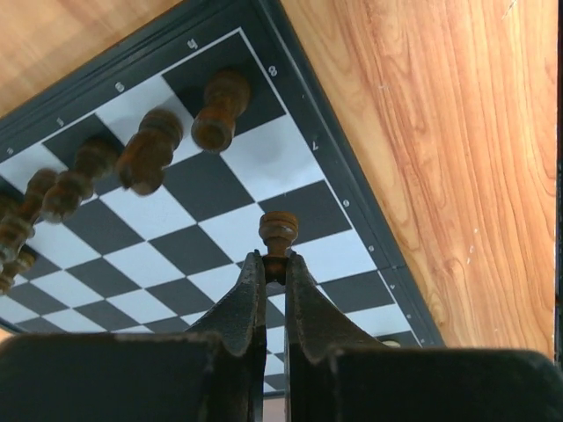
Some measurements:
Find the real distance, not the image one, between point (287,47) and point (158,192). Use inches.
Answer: Approx. 3.7 inches.
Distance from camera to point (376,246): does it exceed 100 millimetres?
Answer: Yes.
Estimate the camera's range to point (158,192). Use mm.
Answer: Approx. 183 millimetres.
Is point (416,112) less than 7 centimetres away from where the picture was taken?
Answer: No.
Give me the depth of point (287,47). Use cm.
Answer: Approx. 13.0 centimetres.
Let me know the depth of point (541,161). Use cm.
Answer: Approx. 17.7 centimetres.
